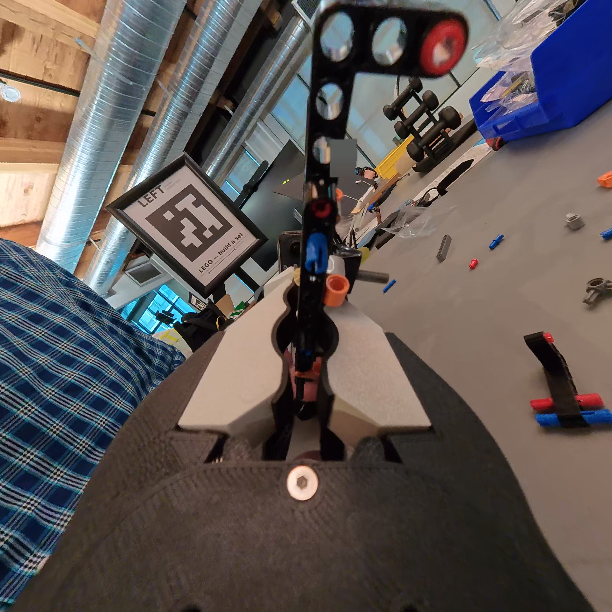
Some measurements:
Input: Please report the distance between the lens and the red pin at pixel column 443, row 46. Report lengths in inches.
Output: roughly 2.0 in
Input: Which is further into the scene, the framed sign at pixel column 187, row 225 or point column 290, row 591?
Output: the framed sign at pixel column 187, row 225
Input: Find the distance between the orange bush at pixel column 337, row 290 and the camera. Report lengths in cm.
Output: roughly 10.1 cm
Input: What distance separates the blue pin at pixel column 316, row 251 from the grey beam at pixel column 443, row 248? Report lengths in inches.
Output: roughly 11.6 in
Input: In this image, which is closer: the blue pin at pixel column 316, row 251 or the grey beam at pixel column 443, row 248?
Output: the blue pin
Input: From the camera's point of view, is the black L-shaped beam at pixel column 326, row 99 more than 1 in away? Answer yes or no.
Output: yes
